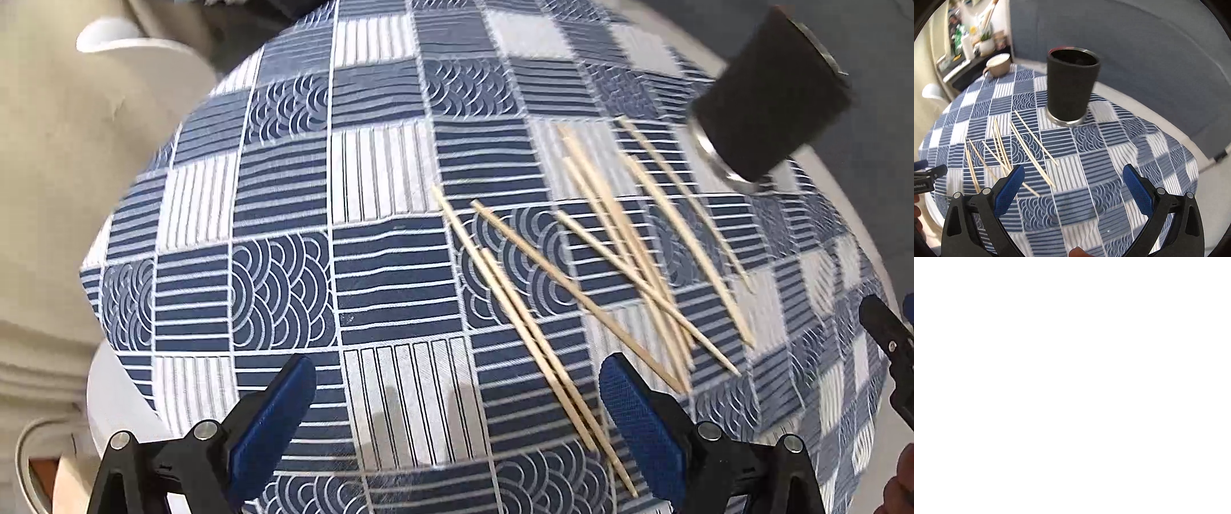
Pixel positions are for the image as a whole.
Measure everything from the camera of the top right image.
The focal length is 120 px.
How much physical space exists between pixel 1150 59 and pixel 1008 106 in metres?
0.440

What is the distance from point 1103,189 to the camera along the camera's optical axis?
234mm

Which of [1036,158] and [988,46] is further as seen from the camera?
[988,46]

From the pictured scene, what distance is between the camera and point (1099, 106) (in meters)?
0.360

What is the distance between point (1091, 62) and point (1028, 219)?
35.1cm

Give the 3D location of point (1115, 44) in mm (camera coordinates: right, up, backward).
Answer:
(129, 258, -274)

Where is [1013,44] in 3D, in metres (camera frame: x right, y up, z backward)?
(-0.291, 0.432, -0.438)

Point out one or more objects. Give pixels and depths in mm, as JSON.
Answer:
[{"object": "matte black cylindrical holder", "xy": [1071, 87], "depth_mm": 221}]

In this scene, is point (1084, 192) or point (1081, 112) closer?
point (1084, 192)

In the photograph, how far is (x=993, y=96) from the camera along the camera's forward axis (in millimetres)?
334

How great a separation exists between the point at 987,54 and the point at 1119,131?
65.5cm

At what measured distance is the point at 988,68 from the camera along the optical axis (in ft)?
1.090

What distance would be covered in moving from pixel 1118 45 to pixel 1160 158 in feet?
1.173

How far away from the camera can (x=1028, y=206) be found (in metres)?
0.198

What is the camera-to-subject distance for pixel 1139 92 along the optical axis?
1.163 feet

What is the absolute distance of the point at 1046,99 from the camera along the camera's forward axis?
350mm

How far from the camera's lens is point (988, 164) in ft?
0.744

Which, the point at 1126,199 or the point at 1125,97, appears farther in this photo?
the point at 1125,97
